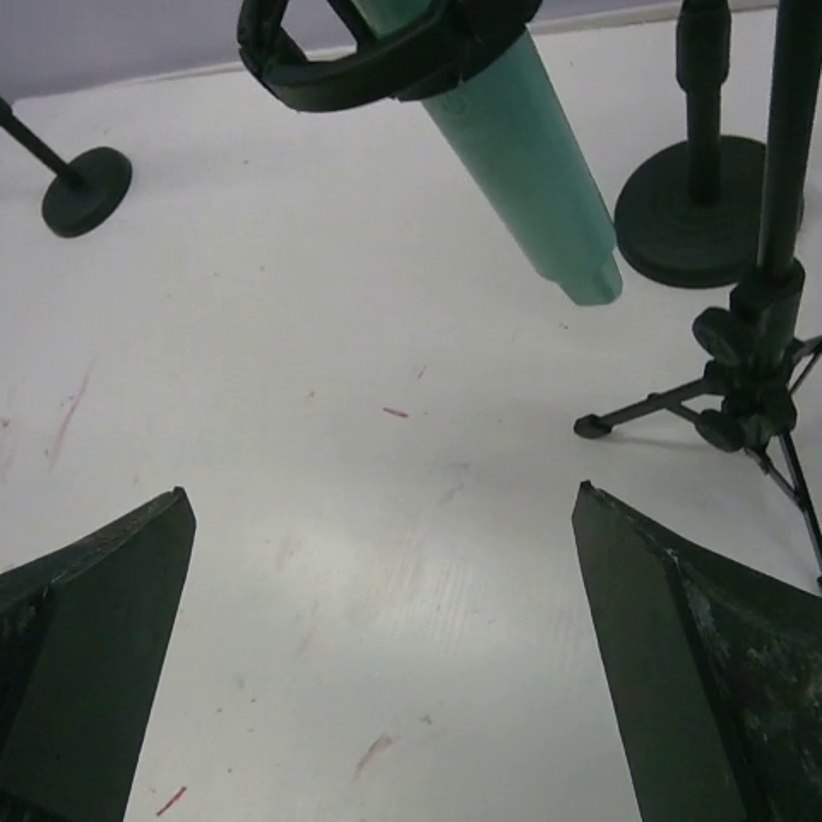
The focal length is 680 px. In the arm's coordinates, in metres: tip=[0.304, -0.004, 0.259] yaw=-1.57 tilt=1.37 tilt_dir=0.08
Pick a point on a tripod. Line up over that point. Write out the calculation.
Tripod: pixel (757, 355)
Spot straight below the gripper: (566, 651)
Error right in the image ~ 0.102 m
Error up in the image ~ 0.079 m
Image right, in the arm's axes = (cos(yaw), sin(yaw)) = (cos(-1.57), sin(-1.57)) = (0.001, -1.000)
Image up, in the arm's axes = (-sin(yaw), cos(yaw)) = (1.000, 0.001)
Move = error right * image right + error up * image up = 0.102 * (0.001, -1.000) + 0.079 * (1.000, 0.001) = (0.079, -0.102) m
Target = tip + move = (0.304, -0.004) + (0.079, -0.102) = (0.383, -0.106) m
Length of the move = sqrt(0.079**2 + (-0.102)**2) = 0.129 m
Lined up before moving (within 0.02 m)? 0.129 >= 0.02, so no
